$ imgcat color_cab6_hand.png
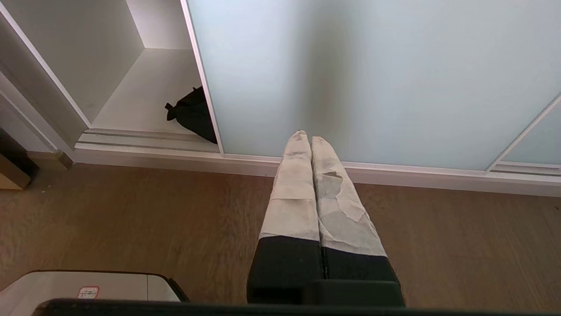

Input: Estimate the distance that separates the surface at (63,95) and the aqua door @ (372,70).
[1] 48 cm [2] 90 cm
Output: [2]
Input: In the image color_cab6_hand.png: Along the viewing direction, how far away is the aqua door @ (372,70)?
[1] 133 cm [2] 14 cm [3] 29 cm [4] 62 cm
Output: [4]
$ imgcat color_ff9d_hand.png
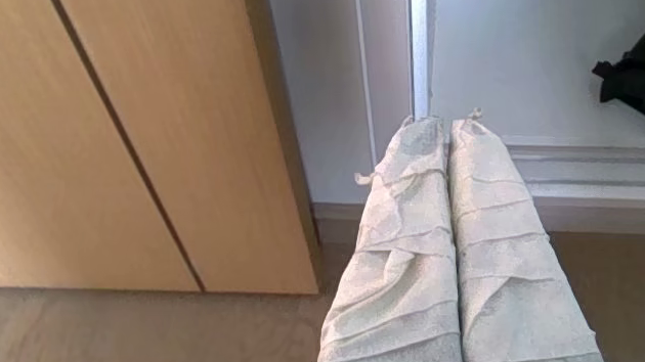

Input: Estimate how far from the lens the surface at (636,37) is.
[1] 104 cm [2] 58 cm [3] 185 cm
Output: [1]
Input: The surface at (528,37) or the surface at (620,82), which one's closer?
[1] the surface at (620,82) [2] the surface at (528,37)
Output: [1]
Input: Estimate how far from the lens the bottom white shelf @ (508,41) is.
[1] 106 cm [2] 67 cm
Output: [1]
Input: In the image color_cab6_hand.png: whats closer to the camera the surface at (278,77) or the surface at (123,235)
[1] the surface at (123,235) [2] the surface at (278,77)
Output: [2]
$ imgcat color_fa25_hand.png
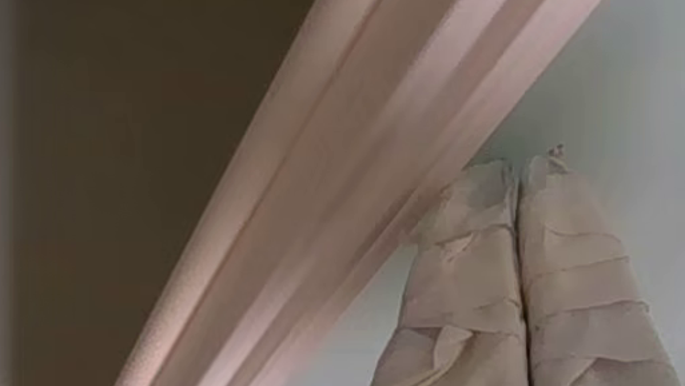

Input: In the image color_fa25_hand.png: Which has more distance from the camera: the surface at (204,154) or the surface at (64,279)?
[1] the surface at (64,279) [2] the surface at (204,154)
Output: [2]
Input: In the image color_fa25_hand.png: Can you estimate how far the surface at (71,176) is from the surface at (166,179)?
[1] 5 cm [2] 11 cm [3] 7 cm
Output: [1]
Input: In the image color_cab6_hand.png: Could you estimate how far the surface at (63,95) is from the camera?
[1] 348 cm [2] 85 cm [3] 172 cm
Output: [2]
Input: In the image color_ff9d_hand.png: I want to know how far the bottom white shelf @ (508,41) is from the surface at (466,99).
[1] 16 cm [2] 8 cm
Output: [1]
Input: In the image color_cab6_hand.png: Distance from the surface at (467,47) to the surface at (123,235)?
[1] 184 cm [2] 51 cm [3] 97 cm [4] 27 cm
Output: [3]
